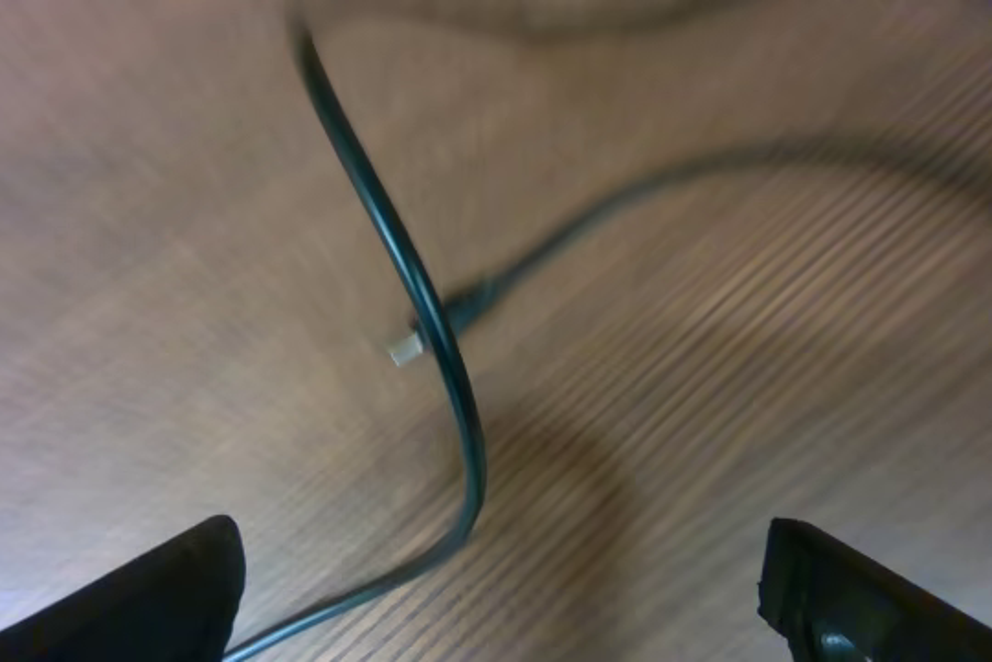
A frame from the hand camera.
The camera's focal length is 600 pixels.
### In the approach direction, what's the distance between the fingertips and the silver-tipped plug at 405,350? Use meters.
~0.056 m

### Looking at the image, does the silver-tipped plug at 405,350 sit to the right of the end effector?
Nope

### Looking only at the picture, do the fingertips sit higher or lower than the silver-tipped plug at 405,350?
Lower

